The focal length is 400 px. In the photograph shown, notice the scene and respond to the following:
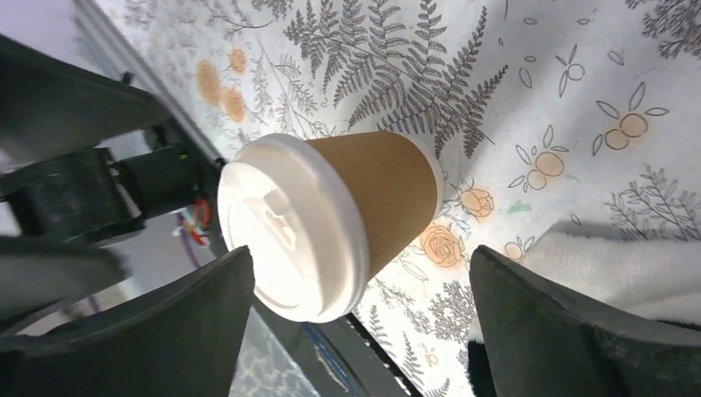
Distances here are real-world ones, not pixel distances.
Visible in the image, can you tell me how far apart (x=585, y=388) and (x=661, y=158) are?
0.416 feet

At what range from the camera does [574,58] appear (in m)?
0.16

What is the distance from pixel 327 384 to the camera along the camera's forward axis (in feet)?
1.25

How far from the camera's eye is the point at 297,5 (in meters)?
0.26

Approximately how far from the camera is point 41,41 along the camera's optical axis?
535mm

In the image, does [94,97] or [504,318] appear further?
[94,97]

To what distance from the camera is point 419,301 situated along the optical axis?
0.27 m

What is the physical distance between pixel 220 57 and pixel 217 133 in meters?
0.07

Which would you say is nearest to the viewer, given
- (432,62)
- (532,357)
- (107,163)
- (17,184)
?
(532,357)

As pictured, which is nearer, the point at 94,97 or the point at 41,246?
the point at 41,246

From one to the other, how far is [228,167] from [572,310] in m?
0.15

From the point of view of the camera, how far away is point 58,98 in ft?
0.55

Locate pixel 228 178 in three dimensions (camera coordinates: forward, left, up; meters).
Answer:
(0.186, 0.056, 0.009)

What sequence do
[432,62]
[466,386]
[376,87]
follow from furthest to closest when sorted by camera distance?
[466,386] → [376,87] → [432,62]

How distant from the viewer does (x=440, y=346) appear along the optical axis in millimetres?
269

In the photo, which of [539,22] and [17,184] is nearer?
[539,22]

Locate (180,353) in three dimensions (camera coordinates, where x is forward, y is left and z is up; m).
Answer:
(0.091, 0.038, -0.035)

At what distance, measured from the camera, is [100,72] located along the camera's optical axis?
539 mm

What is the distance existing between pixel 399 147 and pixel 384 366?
0.19m

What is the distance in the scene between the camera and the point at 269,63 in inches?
11.79

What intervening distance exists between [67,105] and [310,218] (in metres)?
0.12

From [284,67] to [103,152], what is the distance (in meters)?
0.19

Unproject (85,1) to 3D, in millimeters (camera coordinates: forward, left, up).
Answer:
(500, 324, 241)
